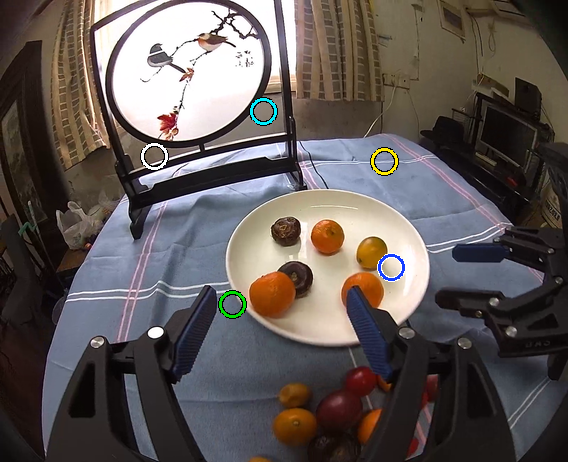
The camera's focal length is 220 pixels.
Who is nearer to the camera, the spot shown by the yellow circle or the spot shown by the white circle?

spot shown by the yellow circle

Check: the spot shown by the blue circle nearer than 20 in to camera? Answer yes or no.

yes

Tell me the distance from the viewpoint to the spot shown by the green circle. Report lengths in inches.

9.7

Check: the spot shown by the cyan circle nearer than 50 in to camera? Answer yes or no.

yes

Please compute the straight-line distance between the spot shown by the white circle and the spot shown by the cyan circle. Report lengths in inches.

24.7

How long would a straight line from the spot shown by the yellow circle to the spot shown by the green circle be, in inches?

19.7

